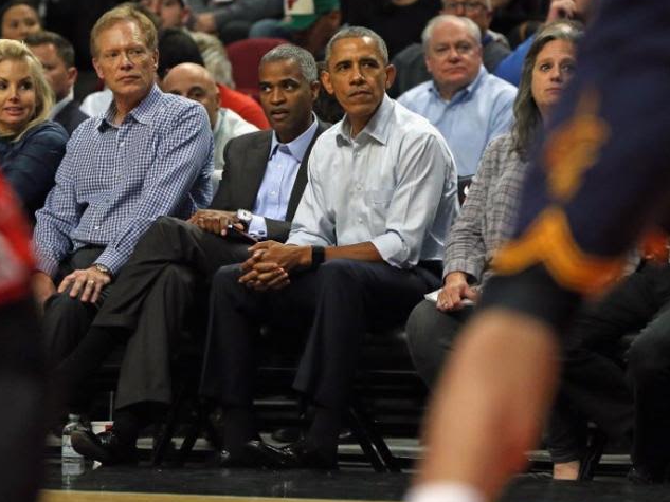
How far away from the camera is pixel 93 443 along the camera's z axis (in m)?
11.2

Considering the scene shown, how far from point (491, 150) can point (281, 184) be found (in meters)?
1.72

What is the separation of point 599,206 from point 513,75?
1213 cm

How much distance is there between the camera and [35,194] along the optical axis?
13.3m

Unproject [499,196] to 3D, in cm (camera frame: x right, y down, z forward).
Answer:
(61, -20, 1117)

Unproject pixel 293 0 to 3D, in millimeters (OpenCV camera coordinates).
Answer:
(-256, -1557, 18702)

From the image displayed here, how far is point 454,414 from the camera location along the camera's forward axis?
329 cm

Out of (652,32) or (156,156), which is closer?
(652,32)

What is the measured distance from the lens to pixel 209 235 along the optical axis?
38.7ft

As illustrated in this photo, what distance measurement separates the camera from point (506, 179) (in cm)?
1112

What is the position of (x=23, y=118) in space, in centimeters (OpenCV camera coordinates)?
(-140, -59, 1354)

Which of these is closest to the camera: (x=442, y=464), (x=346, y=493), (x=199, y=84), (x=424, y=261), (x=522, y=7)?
(x=442, y=464)

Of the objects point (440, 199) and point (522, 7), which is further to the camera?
point (522, 7)

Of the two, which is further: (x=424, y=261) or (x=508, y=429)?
(x=424, y=261)

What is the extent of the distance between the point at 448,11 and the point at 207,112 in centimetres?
304

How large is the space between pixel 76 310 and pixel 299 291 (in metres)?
1.02

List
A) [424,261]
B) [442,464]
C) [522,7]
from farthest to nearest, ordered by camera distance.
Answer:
[522,7] > [424,261] > [442,464]

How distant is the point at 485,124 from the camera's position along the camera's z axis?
555 inches

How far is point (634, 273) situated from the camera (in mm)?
10742

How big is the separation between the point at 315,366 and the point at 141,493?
1.21 meters

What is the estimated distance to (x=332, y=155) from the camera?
474 inches

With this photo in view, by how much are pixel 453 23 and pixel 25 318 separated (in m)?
11.1

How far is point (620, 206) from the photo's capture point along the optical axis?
11.0 feet
